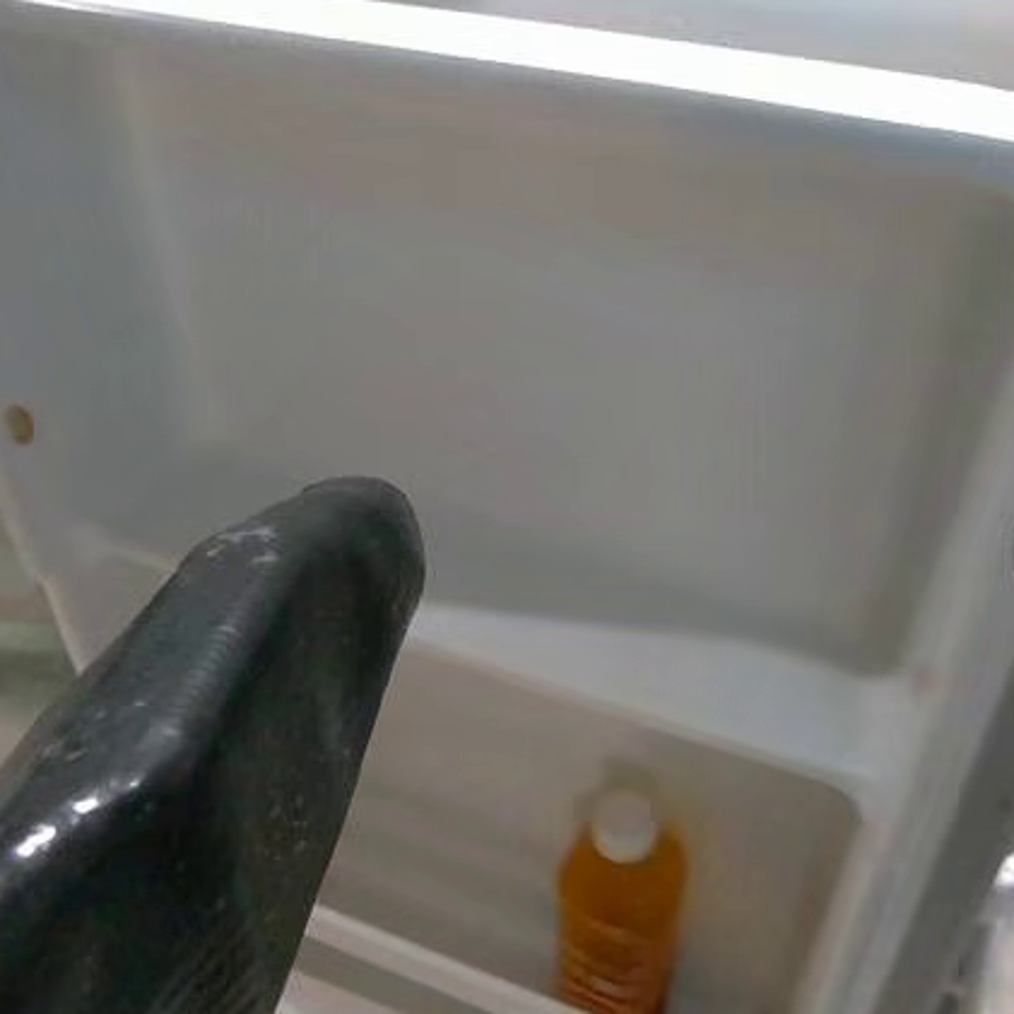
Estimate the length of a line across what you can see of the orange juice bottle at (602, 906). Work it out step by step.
Actual size ≈ 6.4 cm
Endpoints: (558, 900), (677, 917)
Apparent size = √((677 − 558)² + (917 − 900)²) = 120 px
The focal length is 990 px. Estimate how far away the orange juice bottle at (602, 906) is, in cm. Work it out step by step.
Depth = focal length × actual size ÷ apparent size = 990 × 6.4 ÷ 120 = 52.8 cm
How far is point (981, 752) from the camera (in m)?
0.313
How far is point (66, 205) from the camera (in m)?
0.345
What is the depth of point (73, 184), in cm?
34.4
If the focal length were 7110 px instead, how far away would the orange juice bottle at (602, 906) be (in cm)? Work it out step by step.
Depth = focal length × actual size ÷ apparent size = 7110 × 6.4 ÷ 120 = 379.2 cm
